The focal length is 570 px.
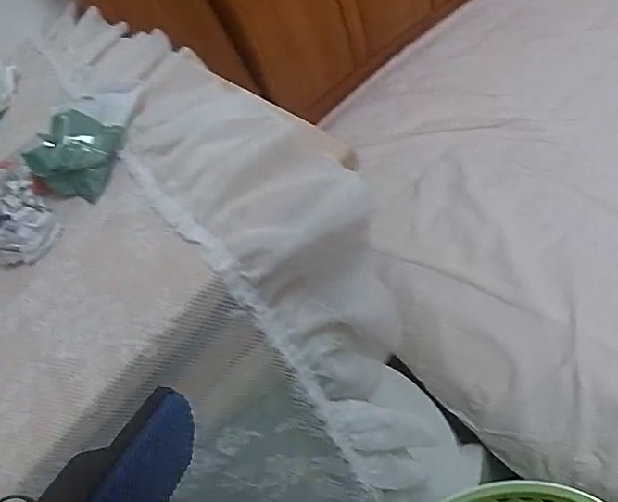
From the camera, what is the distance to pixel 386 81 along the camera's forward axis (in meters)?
0.853

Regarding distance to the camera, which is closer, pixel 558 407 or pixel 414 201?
pixel 558 407

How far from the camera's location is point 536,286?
1.908 feet

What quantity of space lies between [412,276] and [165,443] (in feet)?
1.853

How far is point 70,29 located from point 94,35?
0.059 meters

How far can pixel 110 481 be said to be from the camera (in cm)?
8.6

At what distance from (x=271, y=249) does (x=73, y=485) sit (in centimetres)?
22.7

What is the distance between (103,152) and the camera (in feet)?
1.292

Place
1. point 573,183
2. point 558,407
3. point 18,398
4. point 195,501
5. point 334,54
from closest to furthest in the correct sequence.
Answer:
point 18,398 → point 195,501 → point 558,407 → point 573,183 → point 334,54

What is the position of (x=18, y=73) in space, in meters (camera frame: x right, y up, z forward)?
(-0.365, 0.207, 0.613)

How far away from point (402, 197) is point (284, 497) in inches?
16.35

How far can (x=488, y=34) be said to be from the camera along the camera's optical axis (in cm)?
84.8

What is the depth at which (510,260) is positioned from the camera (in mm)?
608

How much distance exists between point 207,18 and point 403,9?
330 mm

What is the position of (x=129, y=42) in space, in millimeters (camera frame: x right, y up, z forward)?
(-184, 200, 519)

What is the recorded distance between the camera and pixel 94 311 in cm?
32.9

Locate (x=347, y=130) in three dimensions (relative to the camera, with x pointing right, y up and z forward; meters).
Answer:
(0.054, 0.175, 0.816)

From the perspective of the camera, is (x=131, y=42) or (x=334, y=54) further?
(x=334, y=54)

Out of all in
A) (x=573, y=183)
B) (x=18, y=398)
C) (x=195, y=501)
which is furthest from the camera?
(x=573, y=183)

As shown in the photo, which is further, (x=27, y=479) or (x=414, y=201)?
(x=414, y=201)

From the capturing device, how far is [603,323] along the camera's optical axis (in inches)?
20.86

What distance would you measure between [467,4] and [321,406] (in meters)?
0.813

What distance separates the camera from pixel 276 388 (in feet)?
1.167
